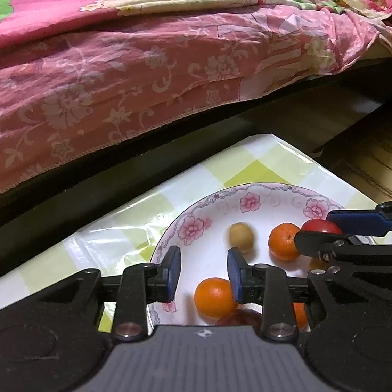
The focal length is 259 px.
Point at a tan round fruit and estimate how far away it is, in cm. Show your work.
Position in the image: (241, 236)
Endpoints: (228, 237), (254, 237)
Apparent size = 254 - 228 = 26 px
Actual size ≈ 2.2 cm
Distance from the camera = focal length × actual size / apparent size = 259 × 2.2 / 26 = 21.9 cm
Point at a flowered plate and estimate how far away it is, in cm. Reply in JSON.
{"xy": [198, 211], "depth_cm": 21.6}
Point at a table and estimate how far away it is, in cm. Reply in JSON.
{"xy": [271, 167], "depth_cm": 28.7}
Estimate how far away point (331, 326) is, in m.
0.06
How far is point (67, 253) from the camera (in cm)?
21.3
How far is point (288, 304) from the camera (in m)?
0.07
